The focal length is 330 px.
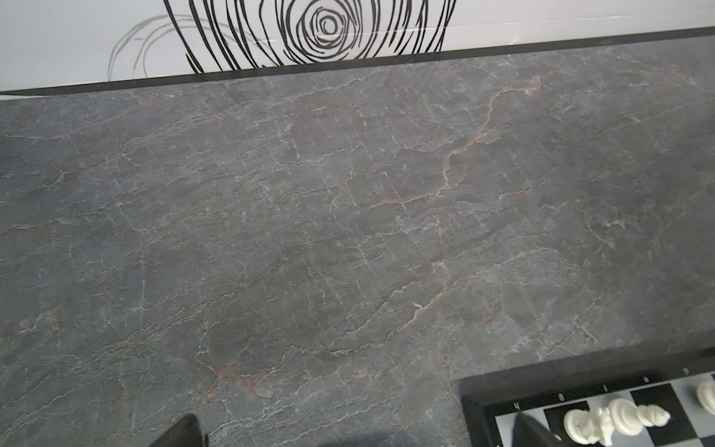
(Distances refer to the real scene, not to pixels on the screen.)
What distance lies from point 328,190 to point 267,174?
60mm

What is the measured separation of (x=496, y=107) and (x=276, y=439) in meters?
0.356

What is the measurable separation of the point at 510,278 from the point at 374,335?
0.122 meters

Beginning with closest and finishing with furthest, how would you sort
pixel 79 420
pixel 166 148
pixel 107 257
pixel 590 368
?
pixel 79 420
pixel 590 368
pixel 107 257
pixel 166 148

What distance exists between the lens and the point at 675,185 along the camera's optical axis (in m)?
0.322

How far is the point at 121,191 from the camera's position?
0.300m

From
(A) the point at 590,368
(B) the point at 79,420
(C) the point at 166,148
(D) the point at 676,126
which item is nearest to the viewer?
(B) the point at 79,420

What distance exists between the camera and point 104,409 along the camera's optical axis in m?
0.219

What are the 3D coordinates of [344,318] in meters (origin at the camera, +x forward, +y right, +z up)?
(0.252, -0.010, -0.069)

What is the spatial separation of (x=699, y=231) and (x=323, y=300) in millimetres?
344

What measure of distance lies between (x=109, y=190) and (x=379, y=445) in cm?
30.2

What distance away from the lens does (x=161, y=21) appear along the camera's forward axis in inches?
14.20

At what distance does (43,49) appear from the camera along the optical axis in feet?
1.183

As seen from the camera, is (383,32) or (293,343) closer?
(293,343)

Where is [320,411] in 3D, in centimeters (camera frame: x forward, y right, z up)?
(22.1, -2.5, -12.1)

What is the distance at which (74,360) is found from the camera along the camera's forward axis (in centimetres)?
23.2

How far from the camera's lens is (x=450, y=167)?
1.063 feet

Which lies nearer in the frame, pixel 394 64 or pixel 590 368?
pixel 590 368

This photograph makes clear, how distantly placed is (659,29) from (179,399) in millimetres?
694

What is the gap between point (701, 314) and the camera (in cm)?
26.2

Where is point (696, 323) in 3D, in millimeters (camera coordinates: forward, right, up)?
(258, 270, -74)

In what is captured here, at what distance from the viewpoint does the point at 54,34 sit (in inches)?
13.90
